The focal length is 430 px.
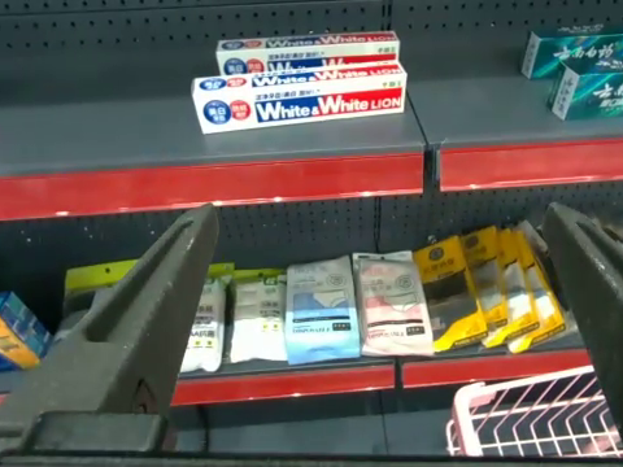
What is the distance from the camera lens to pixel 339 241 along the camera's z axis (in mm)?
847

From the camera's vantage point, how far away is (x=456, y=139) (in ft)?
1.263

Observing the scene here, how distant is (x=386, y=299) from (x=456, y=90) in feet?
1.274

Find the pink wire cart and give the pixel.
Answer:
(530,415)

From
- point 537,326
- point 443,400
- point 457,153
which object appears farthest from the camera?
point 443,400

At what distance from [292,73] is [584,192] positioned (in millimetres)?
662

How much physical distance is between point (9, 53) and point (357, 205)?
1.864 feet

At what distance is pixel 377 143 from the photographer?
0.392m

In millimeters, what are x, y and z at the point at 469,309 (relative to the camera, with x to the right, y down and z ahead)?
(269, 129, 710)

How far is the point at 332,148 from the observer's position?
0.390m

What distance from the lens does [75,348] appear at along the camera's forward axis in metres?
0.079

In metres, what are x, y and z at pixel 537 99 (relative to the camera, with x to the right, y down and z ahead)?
(0.244, -0.146, 0.442)

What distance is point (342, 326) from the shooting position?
69.5cm

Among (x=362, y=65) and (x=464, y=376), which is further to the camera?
(x=464, y=376)

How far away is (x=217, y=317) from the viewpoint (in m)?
0.758

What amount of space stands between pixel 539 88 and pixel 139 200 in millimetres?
438

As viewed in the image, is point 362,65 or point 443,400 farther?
point 443,400

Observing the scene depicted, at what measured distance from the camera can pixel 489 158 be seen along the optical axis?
1.266 feet
